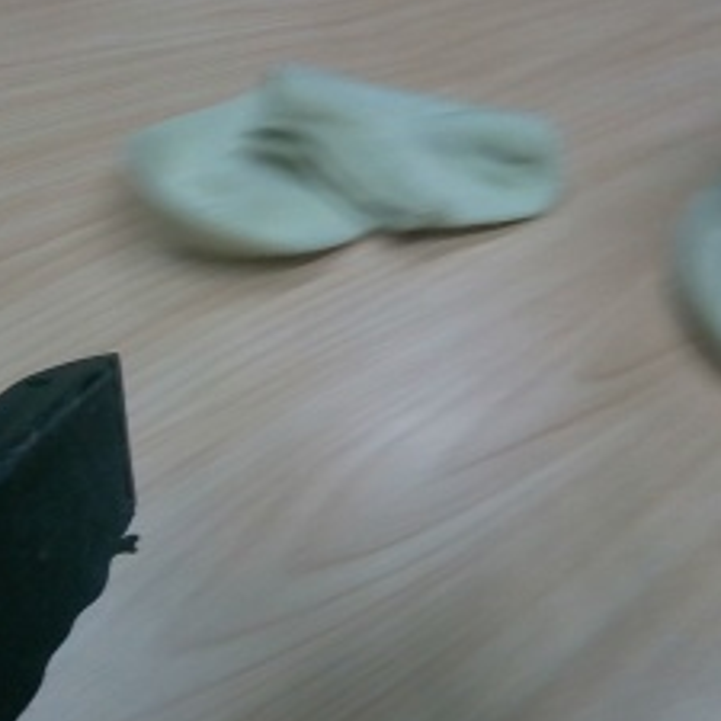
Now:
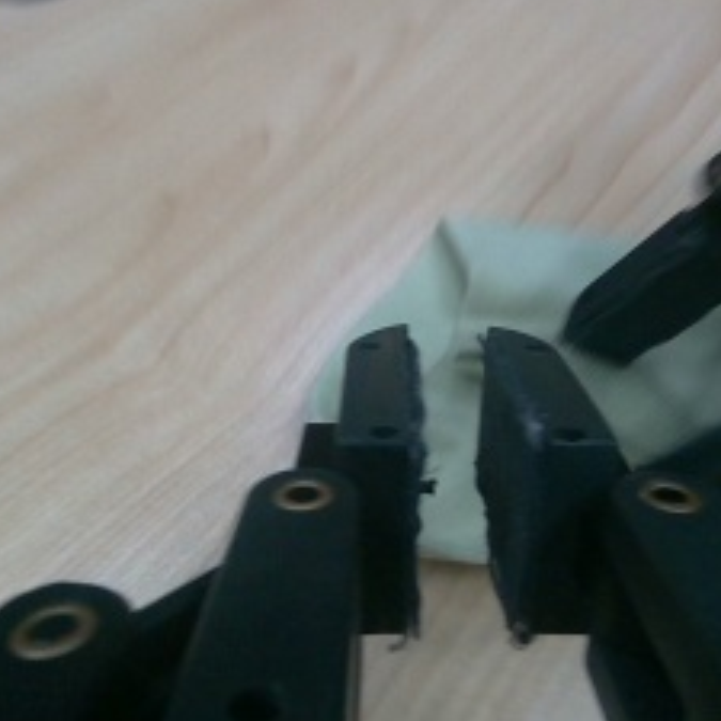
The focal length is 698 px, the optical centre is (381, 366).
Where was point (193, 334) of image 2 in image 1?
[400, 31]
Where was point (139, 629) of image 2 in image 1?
on the gripper
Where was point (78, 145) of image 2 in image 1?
out of view
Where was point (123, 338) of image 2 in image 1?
[356, 23]
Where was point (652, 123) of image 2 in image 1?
out of view
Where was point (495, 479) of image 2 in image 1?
on the gripper
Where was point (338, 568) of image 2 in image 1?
on the gripper
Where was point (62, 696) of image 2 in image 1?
on the gripper
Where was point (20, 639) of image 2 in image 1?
on the gripper
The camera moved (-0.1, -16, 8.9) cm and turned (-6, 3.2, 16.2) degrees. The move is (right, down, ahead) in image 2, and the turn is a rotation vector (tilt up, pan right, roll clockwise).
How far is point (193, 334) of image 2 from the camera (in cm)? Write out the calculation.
Match in image 1: (400, 31)
Lens distortion: small
With the camera's turn undone = (400, 31) rotated by (6, -3.2, -16.2) degrees = (251, -50)
Disparity in y = -50 − 334 = -384 px
Pixels from centre = -50 − 366 = -416 px
Depth = (focal length × move down − pixels from centre × move ahead) ÷ disparity = (698 × (-16) − (-416) × 8.9) ÷ (-384) = (-11168 − (-3702.4)) ÷ (-384) = -7465.6 ÷ (-384) = 19.4 cm
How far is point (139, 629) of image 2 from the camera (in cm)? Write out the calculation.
Match in image 1: it moves with the camera, so can't triangulate
Depth ≈ 5.9 cm
